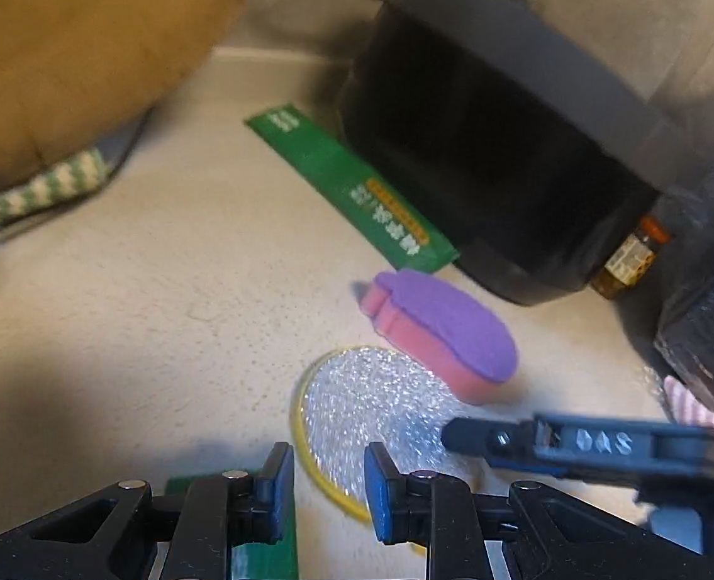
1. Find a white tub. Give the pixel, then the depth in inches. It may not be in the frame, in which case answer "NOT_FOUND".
NOT_FOUND
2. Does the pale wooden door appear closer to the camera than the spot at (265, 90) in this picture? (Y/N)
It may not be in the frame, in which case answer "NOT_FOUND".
NOT_FOUND
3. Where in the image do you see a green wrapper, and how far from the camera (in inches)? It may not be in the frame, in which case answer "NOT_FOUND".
(358, 189), 16.3 inches
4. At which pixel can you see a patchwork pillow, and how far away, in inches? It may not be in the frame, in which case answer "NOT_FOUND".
NOT_FOUND
